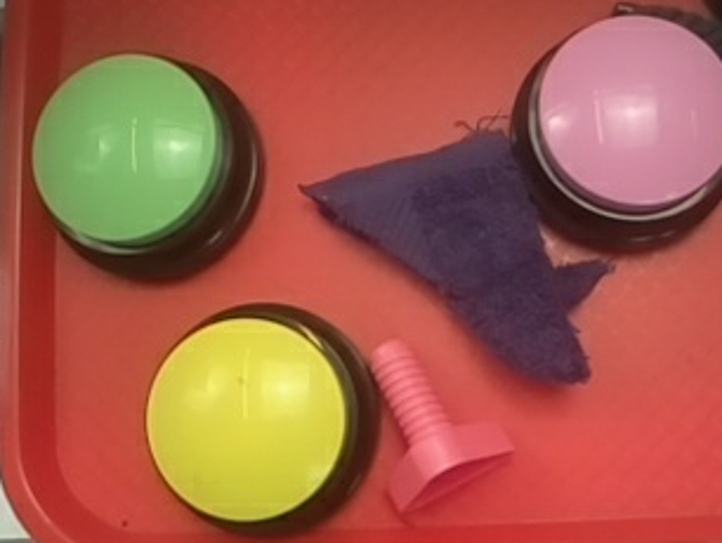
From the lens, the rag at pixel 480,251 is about 29.3 centimetres away.
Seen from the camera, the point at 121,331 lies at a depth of 32.0 centimetres.
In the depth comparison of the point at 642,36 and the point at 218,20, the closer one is the point at 642,36.
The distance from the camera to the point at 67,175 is 30.4 centimetres.
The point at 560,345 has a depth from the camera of 26.8 centimetres.
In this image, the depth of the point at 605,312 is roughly 29.3 centimetres.
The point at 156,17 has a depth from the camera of 34.5 centimetres.
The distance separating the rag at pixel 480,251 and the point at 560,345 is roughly 4.9 centimetres.
